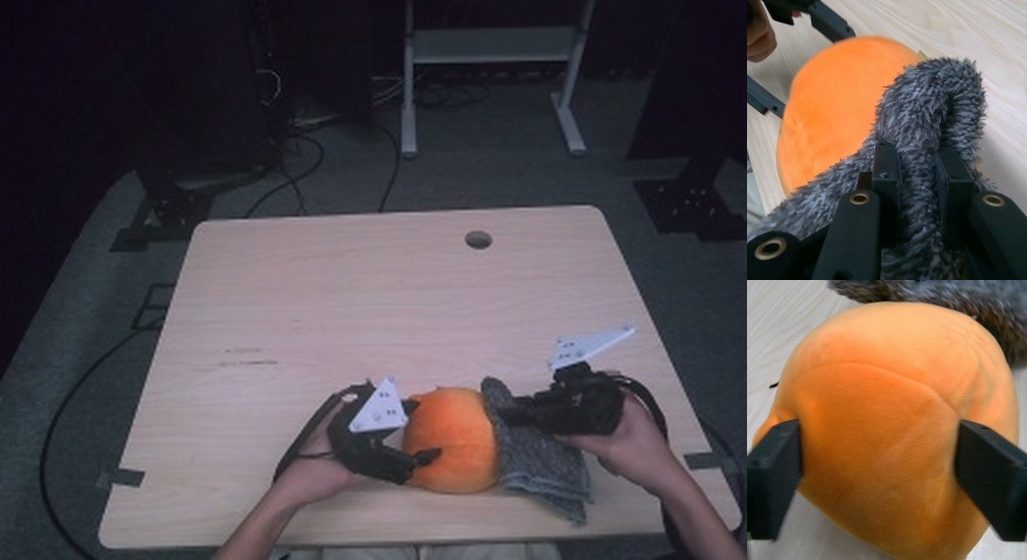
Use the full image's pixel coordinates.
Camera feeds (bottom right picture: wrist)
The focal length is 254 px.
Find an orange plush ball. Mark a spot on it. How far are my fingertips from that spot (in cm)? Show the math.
Where the fingertips would meet: at (877, 437), depth ≈ 11.4 cm
Orange plush ball: at (888, 425), depth ≈ 8.2 cm
Forward = object depth − fingertip depth = 8.2 − 11.4 = -3.2 cm
Right of the fingertips ≈ 0.1 cm
Down from the fingertips ≈ -0.6 cm
Total distance = √(forward² + right² + down²) = √((-3.2)² + 0.1² + (-0.6)²) = 3.3 cm
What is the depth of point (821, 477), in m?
0.091
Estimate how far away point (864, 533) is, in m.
0.093
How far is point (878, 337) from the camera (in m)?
0.090
